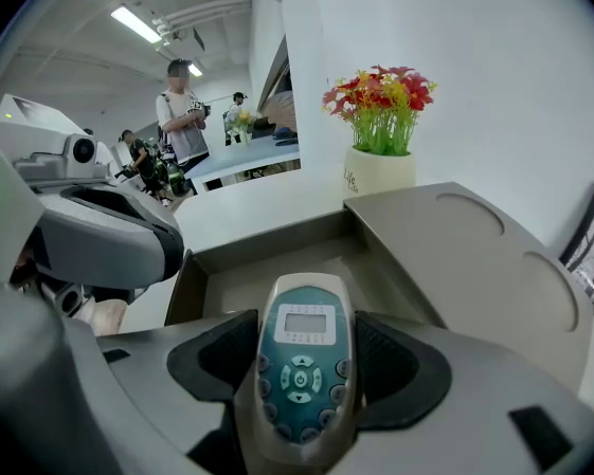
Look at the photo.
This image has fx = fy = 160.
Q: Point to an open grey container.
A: <283, 250>
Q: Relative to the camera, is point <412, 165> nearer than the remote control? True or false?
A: false
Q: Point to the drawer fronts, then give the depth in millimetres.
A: not in view
